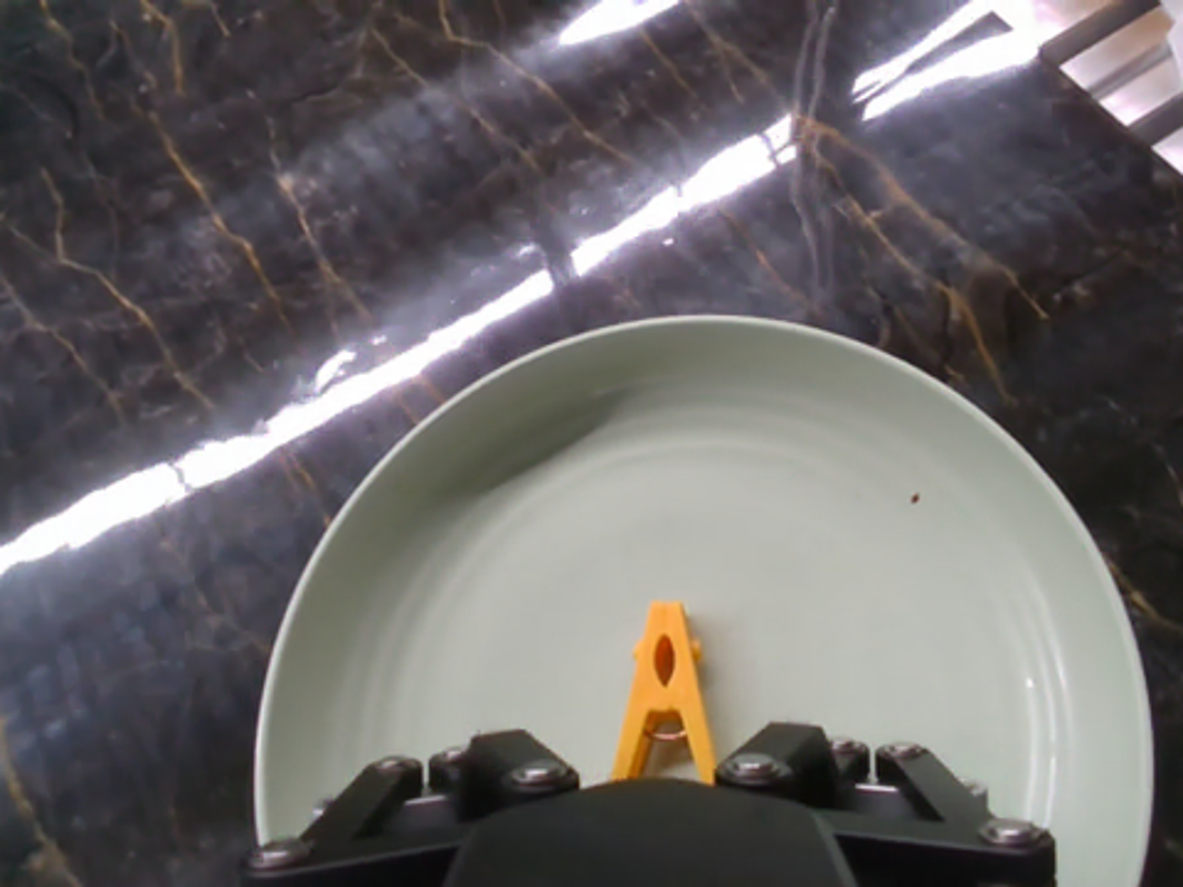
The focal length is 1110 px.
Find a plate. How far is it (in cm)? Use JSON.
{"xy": [715, 464], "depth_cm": 29.7}
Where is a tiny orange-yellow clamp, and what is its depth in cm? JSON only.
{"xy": [666, 688], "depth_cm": 26.5}
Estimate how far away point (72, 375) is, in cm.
34.3
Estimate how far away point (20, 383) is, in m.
0.344
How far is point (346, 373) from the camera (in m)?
0.331
